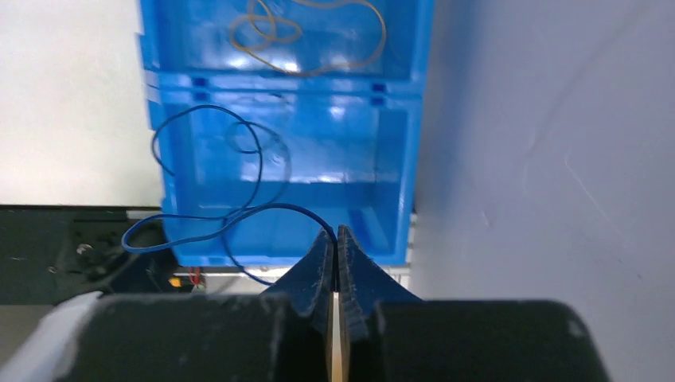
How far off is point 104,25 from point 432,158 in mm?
356

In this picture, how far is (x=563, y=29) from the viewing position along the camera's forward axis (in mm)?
178

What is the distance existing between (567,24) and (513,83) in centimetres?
5.1

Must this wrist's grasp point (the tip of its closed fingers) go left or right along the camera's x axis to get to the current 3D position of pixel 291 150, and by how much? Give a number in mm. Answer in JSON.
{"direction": "left", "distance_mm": 48}

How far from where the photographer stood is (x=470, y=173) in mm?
283

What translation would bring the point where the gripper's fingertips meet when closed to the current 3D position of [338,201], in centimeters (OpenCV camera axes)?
(0.6, -0.5, 25.8)

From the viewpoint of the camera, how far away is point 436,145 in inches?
13.65

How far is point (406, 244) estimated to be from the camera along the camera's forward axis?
316 millimetres

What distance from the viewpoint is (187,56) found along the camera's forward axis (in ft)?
1.15

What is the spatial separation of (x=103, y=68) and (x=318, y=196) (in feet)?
0.86

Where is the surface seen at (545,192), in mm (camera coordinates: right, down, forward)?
(122, 1, 195)

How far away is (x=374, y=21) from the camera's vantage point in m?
0.36

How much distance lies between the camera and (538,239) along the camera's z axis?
0.662ft

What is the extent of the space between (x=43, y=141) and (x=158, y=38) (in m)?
0.19

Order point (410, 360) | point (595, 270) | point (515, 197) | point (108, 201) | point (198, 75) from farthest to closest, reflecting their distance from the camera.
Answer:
point (108, 201) → point (198, 75) → point (515, 197) → point (595, 270) → point (410, 360)

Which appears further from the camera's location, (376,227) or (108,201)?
(108,201)

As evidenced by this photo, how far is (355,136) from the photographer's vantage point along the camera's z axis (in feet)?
1.29

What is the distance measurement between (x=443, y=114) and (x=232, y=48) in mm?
224

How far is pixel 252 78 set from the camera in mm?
261

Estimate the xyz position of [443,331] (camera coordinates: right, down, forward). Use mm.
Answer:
(10, 13, 31)

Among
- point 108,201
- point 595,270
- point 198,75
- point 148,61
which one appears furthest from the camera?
point 108,201

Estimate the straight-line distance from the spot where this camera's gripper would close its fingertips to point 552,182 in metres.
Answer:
0.13

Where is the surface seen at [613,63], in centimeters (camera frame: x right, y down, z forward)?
(12.2, -5.6, 14.8)

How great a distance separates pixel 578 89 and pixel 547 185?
0.05 m

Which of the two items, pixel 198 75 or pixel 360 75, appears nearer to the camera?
pixel 198 75

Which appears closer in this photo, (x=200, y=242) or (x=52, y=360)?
(x=52, y=360)

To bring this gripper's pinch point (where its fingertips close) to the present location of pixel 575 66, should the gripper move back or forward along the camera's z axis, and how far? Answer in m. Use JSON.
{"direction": "forward", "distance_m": 0.021}
